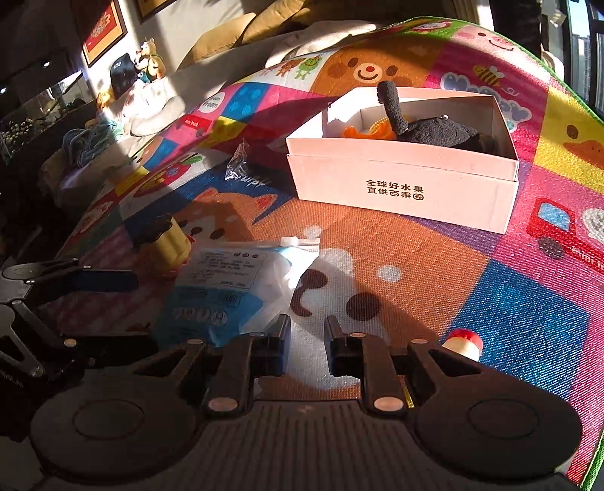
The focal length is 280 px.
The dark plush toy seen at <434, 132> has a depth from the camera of 19.5cm.
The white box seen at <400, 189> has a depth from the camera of 21.4cm.
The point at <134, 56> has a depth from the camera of 128.6cm.
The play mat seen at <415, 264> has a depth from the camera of 19.1cm.
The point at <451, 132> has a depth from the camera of 19.2cm.
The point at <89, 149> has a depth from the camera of 136.7cm.
